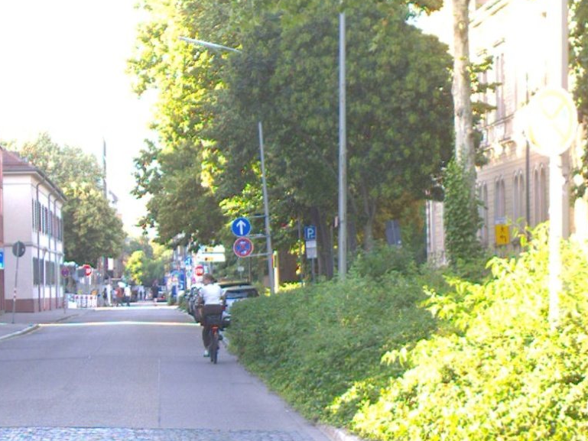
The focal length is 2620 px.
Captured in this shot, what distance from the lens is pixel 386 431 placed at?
77.4 ft

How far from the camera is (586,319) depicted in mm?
20750

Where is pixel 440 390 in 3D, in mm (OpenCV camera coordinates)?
(1275, 1473, 22975)

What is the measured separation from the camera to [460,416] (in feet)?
72.6

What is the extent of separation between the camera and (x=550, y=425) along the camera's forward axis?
21021 mm

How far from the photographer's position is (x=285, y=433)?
1011 inches

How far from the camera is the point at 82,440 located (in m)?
23.8

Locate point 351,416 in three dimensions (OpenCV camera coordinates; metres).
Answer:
(0.57, 1.94, 26.08)

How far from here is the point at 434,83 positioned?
6068cm

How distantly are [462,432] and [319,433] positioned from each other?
4.03 metres

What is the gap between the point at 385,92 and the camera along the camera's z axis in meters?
61.0

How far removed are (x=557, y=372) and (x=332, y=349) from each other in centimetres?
1031

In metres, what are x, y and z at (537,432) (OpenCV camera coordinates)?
(1.95, 1.69, 21.04)

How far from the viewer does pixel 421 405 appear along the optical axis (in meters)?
23.4
